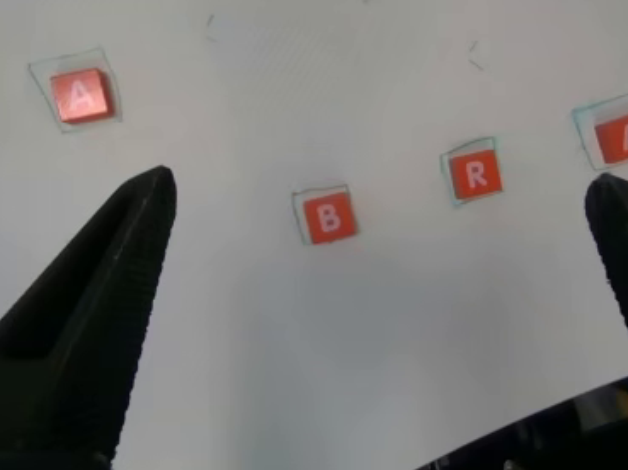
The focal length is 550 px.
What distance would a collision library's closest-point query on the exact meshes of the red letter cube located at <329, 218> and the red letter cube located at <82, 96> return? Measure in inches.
5.3
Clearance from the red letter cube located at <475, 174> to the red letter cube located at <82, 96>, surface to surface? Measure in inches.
8.9
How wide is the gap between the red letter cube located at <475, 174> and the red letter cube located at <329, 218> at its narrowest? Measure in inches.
2.9
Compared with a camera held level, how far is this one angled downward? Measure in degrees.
83
